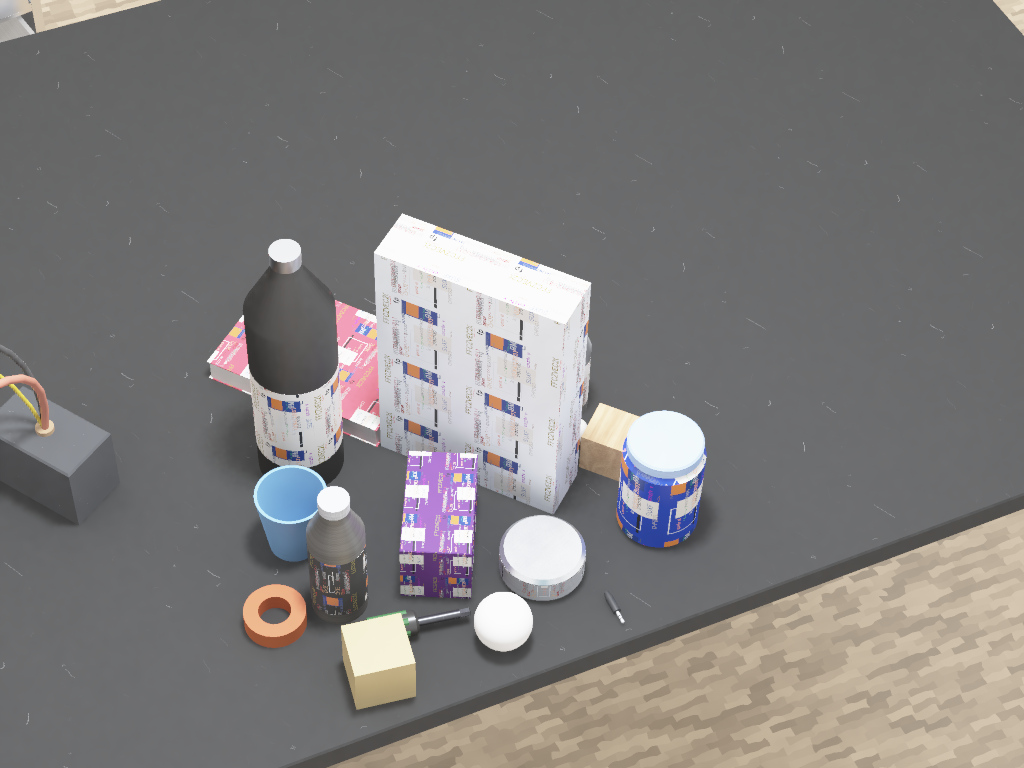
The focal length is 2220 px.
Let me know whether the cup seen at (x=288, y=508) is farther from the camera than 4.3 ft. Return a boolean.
True
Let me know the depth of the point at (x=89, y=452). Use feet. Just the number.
7.1
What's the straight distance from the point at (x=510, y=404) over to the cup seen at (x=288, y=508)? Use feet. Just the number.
0.8
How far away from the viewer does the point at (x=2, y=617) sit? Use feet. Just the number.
7.1
